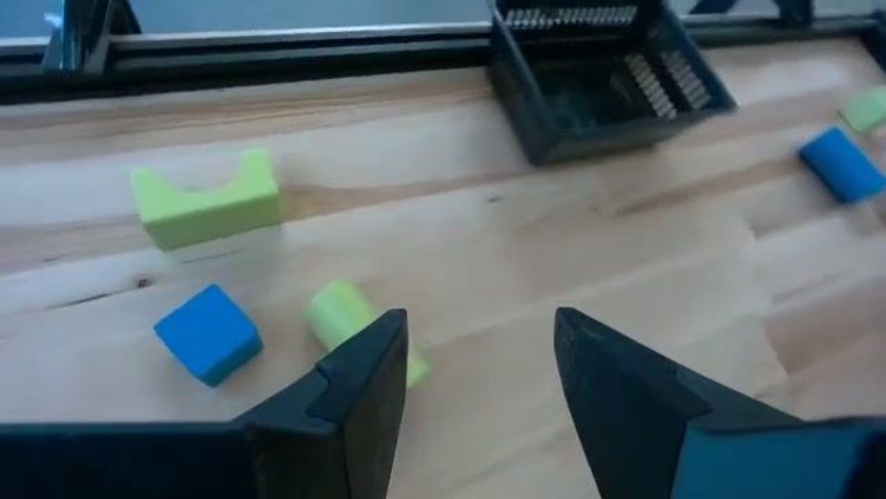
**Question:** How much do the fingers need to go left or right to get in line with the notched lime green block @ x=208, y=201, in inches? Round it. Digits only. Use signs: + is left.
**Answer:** 5

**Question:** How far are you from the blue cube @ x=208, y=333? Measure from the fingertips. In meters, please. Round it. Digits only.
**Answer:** 0.14

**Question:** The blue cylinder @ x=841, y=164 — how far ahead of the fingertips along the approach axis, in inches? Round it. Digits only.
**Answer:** 11

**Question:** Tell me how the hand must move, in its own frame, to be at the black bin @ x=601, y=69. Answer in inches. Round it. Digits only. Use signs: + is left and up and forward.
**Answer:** (-5, 3, 12)

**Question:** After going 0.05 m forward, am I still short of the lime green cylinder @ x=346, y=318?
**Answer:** yep

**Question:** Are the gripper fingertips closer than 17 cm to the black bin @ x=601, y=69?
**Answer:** nope

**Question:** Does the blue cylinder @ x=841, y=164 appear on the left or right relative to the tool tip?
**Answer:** right

